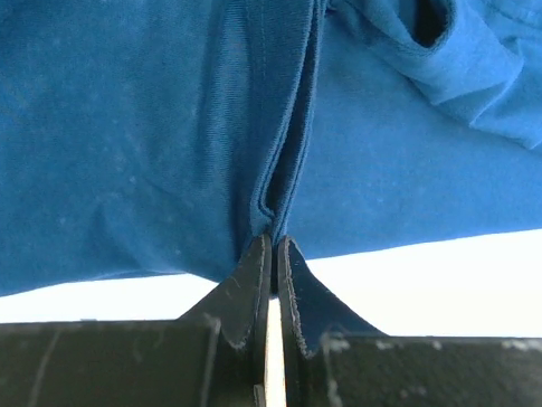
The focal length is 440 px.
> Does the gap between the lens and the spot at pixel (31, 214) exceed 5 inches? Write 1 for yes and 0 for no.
1
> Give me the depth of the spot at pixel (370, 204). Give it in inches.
8.4
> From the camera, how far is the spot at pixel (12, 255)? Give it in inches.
6.0
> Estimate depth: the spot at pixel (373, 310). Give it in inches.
9.4
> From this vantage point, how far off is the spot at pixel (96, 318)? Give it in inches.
7.1
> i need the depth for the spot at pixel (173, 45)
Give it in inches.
6.0
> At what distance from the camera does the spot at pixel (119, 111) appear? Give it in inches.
6.0
